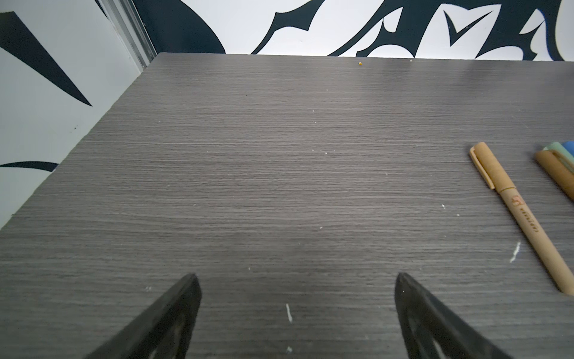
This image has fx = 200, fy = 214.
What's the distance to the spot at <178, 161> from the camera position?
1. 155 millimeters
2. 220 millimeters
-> 2.
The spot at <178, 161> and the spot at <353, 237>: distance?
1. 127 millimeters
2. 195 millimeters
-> 2.
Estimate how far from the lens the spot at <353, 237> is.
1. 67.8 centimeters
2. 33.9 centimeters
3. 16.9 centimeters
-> 3.
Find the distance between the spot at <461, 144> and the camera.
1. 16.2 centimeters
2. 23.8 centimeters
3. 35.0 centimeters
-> 2.
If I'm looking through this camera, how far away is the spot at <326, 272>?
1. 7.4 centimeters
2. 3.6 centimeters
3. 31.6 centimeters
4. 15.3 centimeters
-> 4.
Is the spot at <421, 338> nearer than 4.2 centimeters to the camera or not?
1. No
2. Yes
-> 1.
